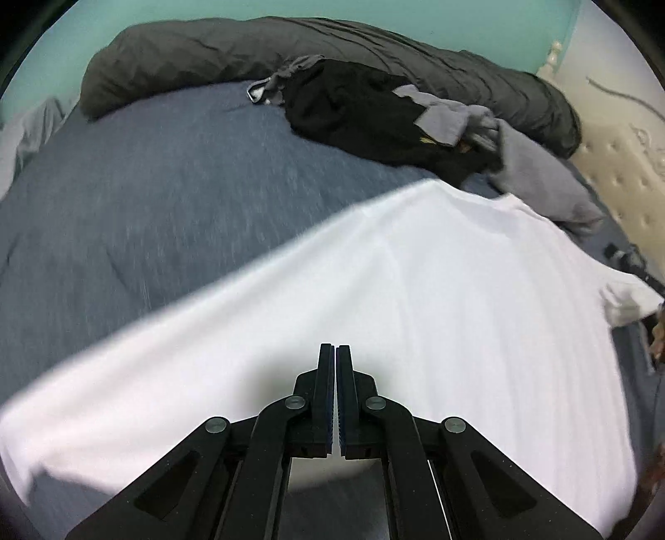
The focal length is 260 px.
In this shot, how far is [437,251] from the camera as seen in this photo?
10.34 inches

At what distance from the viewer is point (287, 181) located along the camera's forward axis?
11.46 inches

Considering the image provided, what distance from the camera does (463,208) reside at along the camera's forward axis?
322mm

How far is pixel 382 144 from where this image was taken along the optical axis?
1.166ft

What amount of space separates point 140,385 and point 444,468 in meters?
0.21

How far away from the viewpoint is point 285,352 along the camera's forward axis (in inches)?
7.25

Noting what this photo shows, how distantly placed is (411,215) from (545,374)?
0.24m

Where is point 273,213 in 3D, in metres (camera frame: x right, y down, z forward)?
(-0.063, -0.074, 0.261)

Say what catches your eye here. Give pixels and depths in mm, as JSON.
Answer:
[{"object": "black garment", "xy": [366, 116], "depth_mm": 342}, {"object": "blue bed sheet", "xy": [146, 200], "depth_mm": 247}, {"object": "white T-shirt", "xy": [416, 299], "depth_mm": 224}]

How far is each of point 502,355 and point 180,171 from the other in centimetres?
43.7

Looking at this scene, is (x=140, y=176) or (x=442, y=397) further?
(x=140, y=176)

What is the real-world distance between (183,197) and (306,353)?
231 millimetres

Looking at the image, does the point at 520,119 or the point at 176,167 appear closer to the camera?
the point at 176,167

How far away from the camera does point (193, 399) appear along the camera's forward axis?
0.15 meters

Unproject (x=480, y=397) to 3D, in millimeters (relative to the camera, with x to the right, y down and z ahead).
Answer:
(126, 97, 178)

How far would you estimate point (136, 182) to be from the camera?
10.23 inches

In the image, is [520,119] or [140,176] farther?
[520,119]

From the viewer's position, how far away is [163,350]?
0.17 metres
